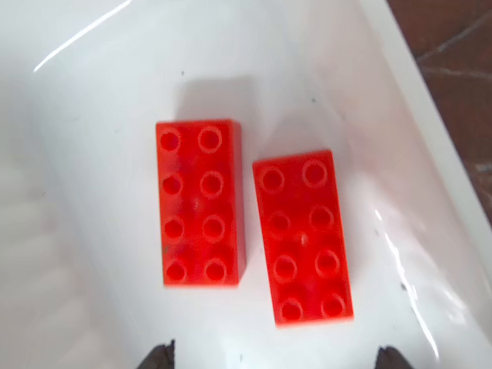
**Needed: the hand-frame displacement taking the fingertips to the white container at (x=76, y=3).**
To get to the white container at (x=76, y=3): 7.7cm to the left, 8.1cm up and 9.2cm forward.

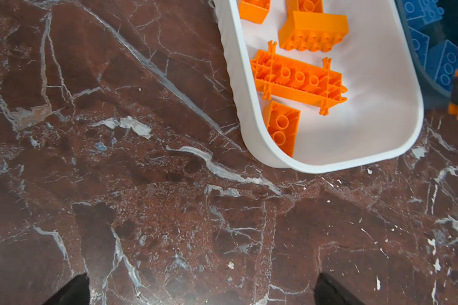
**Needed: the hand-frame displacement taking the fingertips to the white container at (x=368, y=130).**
To get to the white container at (x=368, y=130): 18.1cm to the right, 0.6cm up and 16.4cm forward.

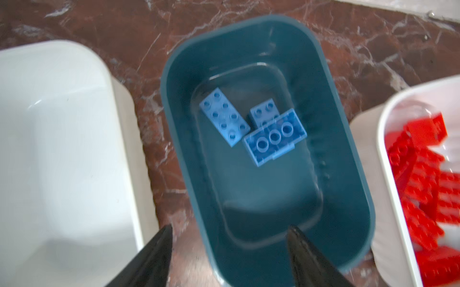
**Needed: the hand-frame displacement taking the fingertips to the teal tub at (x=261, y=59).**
To get to the teal tub at (x=261, y=59): 4.6cm to the right, 8.5cm up and 18.0cm forward.

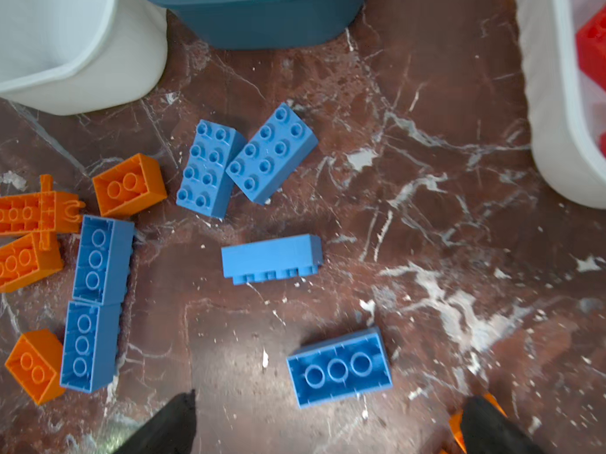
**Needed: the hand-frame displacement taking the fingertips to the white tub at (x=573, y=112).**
To get to the white tub at (x=573, y=112): 11.3cm to the right, 7.6cm up and 7.8cm forward.

